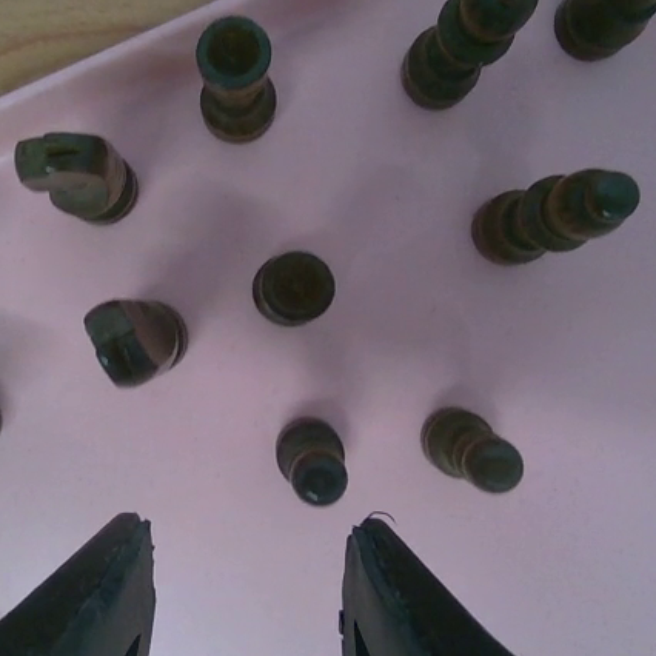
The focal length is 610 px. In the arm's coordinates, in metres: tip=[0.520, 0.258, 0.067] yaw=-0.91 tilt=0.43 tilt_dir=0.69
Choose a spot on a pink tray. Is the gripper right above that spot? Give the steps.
Pink tray: pixel (596, 354)
Going straight down, the gripper lands at: (257, 476)
Gap right in the picture ≈ 0.080 m
Gap up in the picture ≈ 0.029 m
Picture right, in the arm's axes = (cos(yaw), sin(yaw)) = (cos(-0.91), sin(-0.91)) = (0.614, -0.790)
Picture up, in the arm's axes = (-sin(yaw), cos(yaw)) = (0.790, 0.614)
Move = gap right × picture right + gap up × picture up = 0.080 × (0.614, -0.790) + 0.029 × (0.790, 0.614) = (0.072, -0.045) m
Target = tip + move = (0.520, 0.258) + (0.072, -0.045) = (0.592, 0.213) m
Distance to move = √(0.072² + (-0.045)²) = 0.085 m
Lined up (within 0.02 m)? 0.085 ≥ 0.02, so no
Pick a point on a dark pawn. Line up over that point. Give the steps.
Dark pawn: pixel (481, 19)
Going straight down, the gripper lands at: (257, 476)
Gap right in the picture ≈ 0.039 m
Gap up in the picture ≈ 0.089 m
Picture right, in the arm's axes = (cos(yaw), sin(yaw)) = (cos(-0.91), sin(-0.91)) = (0.614, -0.790)
Picture up, in the arm's axes = (-sin(yaw), cos(yaw)) = (0.790, 0.614)
Move = gap right × picture right + gap up × picture up = 0.039 × (0.614, -0.790) + 0.089 × (0.790, 0.614) = (0.094, 0.024) m
Target = tip + move = (0.520, 0.258) + (0.094, 0.024) = (0.614, 0.282) m
Distance to move = √(0.094² + 0.024²) = 0.097 m
Lined up to begin with (within 0.02 m)? 0.097 ≥ 0.02, so no
